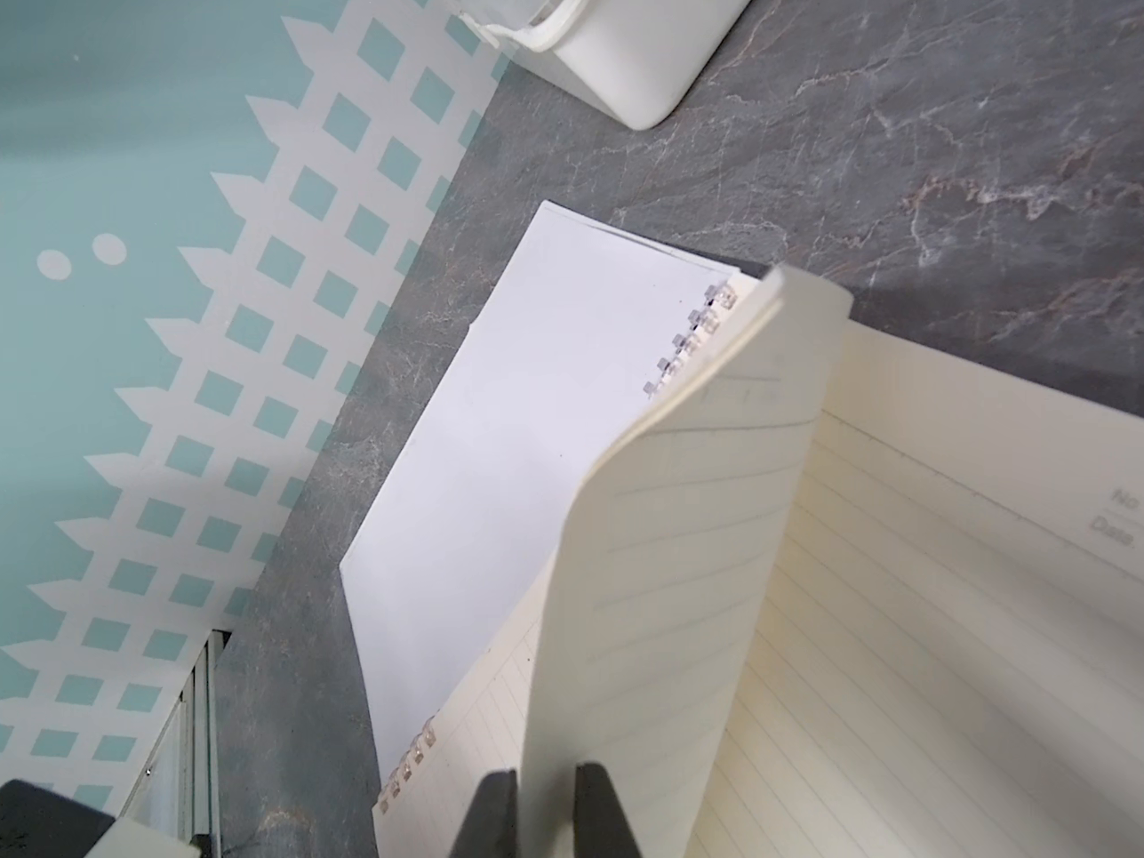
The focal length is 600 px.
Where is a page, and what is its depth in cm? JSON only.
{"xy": [596, 294], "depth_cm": 29.1}
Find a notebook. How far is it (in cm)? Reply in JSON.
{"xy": [975, 669], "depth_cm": 13.2}
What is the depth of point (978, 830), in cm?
12.3
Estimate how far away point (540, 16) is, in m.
0.254
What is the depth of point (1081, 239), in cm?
14.5
